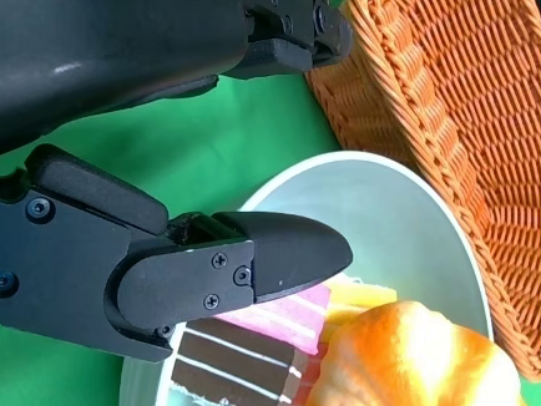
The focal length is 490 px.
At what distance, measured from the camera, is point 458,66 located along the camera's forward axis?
390mm

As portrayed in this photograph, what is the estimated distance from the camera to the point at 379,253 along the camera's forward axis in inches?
11.13

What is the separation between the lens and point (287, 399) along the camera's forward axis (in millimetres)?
204

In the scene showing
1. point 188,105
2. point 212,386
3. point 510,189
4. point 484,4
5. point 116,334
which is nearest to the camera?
point 116,334

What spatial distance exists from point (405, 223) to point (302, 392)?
0.335ft

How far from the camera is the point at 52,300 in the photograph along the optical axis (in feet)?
0.318

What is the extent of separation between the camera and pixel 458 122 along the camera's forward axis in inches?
16.23

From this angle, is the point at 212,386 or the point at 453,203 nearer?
the point at 212,386

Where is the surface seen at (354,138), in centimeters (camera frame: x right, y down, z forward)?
(5.5, -4.2, 32.1)

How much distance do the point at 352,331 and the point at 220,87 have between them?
152 mm

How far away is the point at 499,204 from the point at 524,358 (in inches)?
6.53

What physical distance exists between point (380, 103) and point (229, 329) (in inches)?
5.63

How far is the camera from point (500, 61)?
37.5 centimetres

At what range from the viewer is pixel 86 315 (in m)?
0.101

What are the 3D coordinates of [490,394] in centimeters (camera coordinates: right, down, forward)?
(9.1, 7.9, 20.5)

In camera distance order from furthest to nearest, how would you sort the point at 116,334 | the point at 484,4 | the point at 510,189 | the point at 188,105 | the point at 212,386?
1. the point at 510,189
2. the point at 484,4
3. the point at 188,105
4. the point at 212,386
5. the point at 116,334

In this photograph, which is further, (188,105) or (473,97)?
(473,97)

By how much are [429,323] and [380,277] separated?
0.076 m

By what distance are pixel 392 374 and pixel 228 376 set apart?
67 millimetres

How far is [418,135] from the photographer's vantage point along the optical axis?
0.256m

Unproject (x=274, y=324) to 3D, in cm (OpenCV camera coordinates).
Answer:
(0.2, 5.2, 21.0)

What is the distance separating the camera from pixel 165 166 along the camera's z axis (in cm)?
25.5

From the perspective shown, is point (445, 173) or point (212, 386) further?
point (445, 173)
